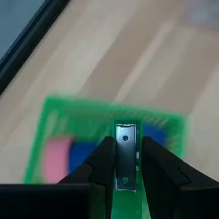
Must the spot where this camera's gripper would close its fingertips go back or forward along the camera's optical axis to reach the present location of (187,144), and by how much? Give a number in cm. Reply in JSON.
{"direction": "forward", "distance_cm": 13.4}

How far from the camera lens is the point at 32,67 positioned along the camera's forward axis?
29.2cm

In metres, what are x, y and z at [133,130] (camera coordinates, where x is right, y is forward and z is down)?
(0.012, 0.099, 0.011)

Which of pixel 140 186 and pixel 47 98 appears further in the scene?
pixel 47 98

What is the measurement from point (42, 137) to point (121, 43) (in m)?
0.172

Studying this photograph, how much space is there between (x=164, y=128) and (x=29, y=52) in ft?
0.740

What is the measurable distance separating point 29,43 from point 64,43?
0.178ft

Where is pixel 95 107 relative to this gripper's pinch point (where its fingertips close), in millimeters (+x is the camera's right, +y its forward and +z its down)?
(-28, 155, -23)

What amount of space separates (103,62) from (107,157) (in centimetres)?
22.1

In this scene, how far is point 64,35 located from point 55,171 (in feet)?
0.670

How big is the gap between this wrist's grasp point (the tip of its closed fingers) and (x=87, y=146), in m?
0.106

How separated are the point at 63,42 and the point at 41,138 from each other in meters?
0.145

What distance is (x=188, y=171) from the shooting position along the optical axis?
0.218ft

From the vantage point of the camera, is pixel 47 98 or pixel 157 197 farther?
pixel 47 98

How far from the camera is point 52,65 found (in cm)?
28.9

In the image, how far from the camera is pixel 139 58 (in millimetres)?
277

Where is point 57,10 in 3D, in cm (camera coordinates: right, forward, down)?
(-8.1, 30.5, -15.5)

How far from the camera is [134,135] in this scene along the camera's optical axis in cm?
9.9

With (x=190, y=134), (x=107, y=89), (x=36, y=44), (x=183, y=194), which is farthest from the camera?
(x=36, y=44)

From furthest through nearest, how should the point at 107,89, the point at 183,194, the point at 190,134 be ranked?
the point at 107,89 > the point at 190,134 > the point at 183,194

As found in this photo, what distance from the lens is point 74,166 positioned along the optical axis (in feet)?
0.645

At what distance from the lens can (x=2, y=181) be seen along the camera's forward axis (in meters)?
0.259

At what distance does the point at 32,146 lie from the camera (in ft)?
0.862

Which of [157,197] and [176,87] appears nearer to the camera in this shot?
[157,197]

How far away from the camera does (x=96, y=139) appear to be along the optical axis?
25.5 centimetres

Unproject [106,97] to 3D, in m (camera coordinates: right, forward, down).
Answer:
(-0.004, 0.269, -0.017)

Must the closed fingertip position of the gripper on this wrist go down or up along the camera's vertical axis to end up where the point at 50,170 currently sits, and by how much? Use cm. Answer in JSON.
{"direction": "down", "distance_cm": 4.2}
